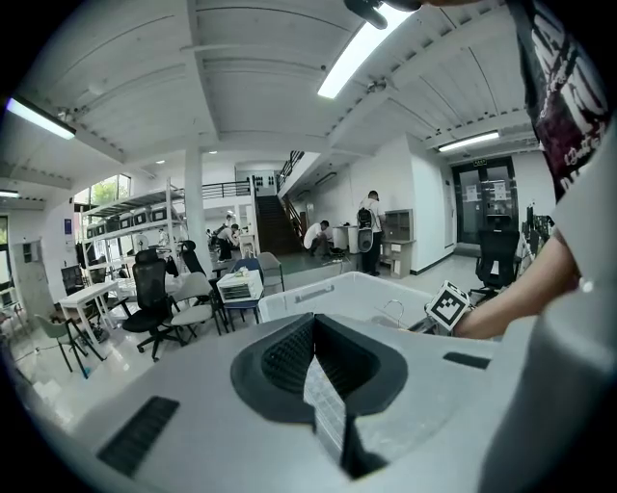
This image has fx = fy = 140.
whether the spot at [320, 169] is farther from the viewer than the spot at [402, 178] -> Yes.
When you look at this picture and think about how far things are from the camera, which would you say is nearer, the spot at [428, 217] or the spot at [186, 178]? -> spot at [186, 178]
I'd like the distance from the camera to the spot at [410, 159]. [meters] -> 2.19
